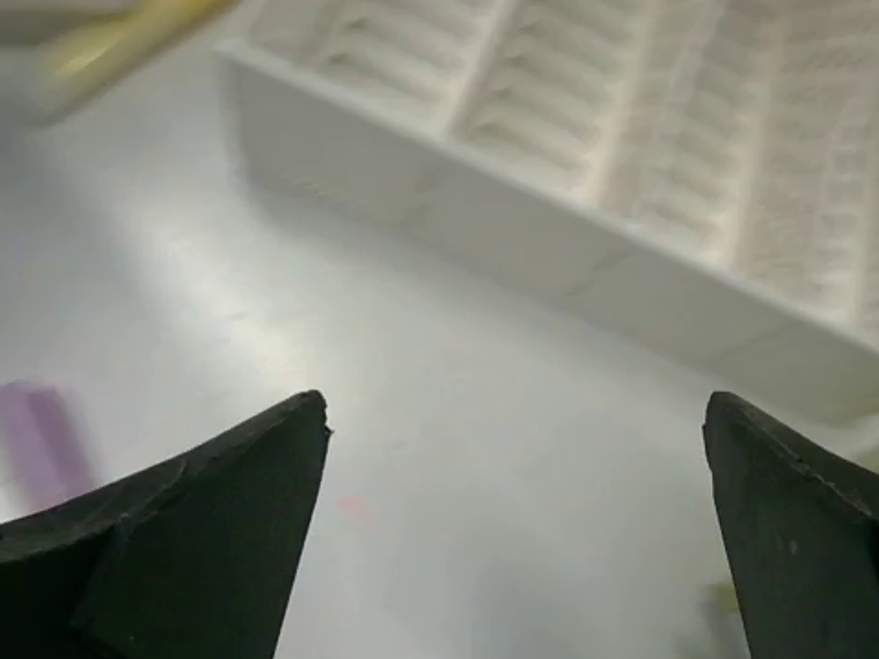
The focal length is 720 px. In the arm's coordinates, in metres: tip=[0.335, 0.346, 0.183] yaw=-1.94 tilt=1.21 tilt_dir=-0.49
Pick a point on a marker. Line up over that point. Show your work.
Marker: pixel (39, 440)
Spot straight below the gripper: (406, 479)
Offset right in the picture ≈ -0.138 m
Offset up in the picture ≈ 0.009 m
Picture right, in the arm's axes = (cos(yaw), sin(yaw)) = (cos(-1.94), sin(-1.94)) = (-0.361, -0.933)
Picture up, in the arm's axes = (-sin(yaw), cos(yaw)) = (0.933, -0.361)
Move = offset right × picture right + offset up × picture up = -0.138 × (-0.361, -0.933) + 0.009 × (0.933, -0.361) = (0.058, 0.126) m
Goal = tip + move = (0.335, 0.346) + (0.058, 0.126) = (0.393, 0.472) m
Length of the move = √(0.058² + 0.126²) = 0.139 m
Lined up before moving (within 0.02 m)? 0.139 ≥ 0.02, so no
